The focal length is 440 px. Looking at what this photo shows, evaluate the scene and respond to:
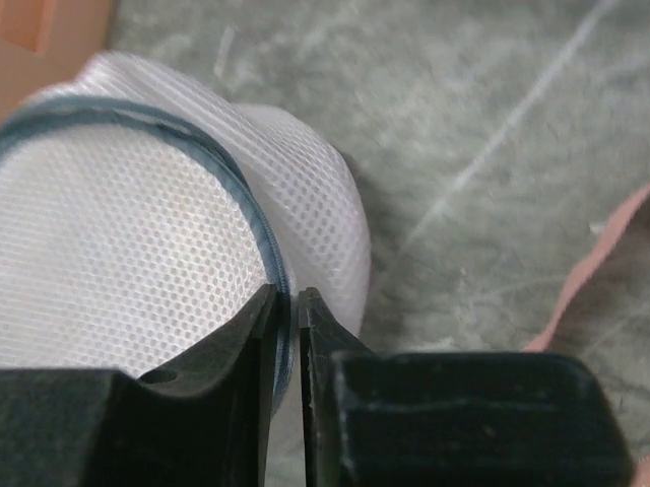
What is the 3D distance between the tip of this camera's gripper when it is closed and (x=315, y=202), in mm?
40

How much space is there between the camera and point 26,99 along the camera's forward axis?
0.296m

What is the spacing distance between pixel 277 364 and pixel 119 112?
10.8 cm

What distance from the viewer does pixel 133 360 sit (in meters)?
0.169

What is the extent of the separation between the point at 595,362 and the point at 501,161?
0.259 feet

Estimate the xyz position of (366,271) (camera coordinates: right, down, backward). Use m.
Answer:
(0.016, 0.011, -0.176)

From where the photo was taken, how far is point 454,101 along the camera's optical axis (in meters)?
0.186

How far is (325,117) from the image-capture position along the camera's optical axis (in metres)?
0.218

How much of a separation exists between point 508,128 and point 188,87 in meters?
0.127

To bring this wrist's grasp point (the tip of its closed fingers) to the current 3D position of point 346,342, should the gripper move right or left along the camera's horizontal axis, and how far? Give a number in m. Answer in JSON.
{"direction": "right", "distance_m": 0.017}

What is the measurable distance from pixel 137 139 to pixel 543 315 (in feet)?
0.535

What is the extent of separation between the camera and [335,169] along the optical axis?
0.583 ft

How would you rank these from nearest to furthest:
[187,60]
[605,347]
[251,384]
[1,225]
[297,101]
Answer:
[251,384] < [605,347] < [1,225] < [297,101] < [187,60]

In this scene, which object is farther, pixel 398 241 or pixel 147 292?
pixel 398 241

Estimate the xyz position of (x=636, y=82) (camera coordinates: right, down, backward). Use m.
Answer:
(0.106, -0.055, -0.154)

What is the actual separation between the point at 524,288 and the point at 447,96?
0.277ft

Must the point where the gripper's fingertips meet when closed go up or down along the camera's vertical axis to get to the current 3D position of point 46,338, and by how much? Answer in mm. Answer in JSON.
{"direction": "down", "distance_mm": 21}

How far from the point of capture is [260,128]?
176 mm

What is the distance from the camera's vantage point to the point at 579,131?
16.1cm

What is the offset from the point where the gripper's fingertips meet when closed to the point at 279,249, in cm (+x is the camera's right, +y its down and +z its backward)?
(-0.3, -1.6, -0.2)

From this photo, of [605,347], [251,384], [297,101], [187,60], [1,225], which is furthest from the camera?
[187,60]

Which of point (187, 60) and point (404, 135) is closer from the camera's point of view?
point (404, 135)

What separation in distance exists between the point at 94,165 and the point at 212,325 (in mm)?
77

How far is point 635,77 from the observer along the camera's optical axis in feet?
0.504

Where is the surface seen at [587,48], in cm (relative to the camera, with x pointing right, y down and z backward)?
(9.5, -7.1, -16.2)

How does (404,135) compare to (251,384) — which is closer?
(251,384)

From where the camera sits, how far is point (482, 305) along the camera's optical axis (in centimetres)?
17.3
